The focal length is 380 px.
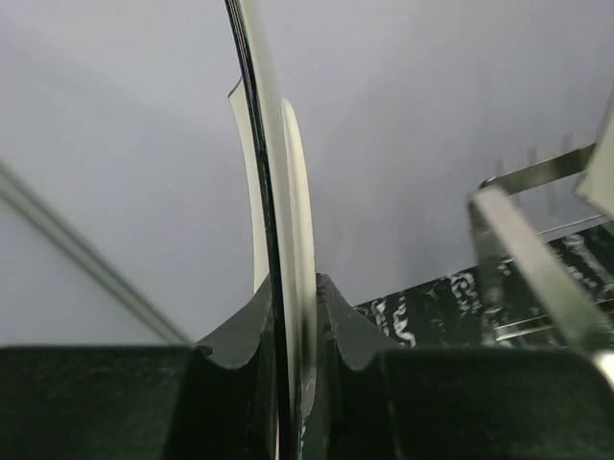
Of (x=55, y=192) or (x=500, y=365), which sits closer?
(x=500, y=365)

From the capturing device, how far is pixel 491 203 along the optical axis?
26.9 cm

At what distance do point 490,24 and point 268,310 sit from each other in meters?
0.519

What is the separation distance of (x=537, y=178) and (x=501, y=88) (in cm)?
23.0

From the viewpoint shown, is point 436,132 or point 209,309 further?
point 209,309

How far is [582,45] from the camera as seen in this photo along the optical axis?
48.9cm

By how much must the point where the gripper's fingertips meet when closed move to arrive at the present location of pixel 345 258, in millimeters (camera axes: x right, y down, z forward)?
(72, 27, 550)

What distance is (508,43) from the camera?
48.1cm

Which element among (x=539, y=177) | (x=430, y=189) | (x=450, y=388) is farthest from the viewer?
(x=430, y=189)

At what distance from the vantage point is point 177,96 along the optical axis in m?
0.487

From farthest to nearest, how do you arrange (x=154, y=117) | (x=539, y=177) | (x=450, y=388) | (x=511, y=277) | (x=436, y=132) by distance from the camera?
(x=511, y=277) > (x=436, y=132) > (x=154, y=117) > (x=539, y=177) > (x=450, y=388)

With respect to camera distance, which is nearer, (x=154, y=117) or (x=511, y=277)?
(x=154, y=117)

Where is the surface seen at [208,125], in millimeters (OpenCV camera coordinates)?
(-138, -150, 515)

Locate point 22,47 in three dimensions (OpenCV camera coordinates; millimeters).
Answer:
(-338, -220, 438)

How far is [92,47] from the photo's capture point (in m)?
0.443

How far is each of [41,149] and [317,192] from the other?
399 mm

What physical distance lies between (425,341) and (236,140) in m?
0.469

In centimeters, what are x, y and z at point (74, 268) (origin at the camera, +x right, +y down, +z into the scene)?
(-38.2, 5.8, 60.5)

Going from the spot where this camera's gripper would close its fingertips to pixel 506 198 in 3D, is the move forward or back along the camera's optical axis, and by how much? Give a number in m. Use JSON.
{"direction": "forward", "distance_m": 0.119}

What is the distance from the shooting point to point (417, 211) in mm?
640

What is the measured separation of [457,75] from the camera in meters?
0.500

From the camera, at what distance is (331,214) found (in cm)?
62.9

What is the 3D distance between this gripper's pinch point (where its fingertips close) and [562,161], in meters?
0.316

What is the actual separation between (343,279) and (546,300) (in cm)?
54.1

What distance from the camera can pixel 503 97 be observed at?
0.524 meters

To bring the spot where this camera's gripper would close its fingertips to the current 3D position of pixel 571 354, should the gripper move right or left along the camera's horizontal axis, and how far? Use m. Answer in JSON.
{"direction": "right", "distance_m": 0.026}
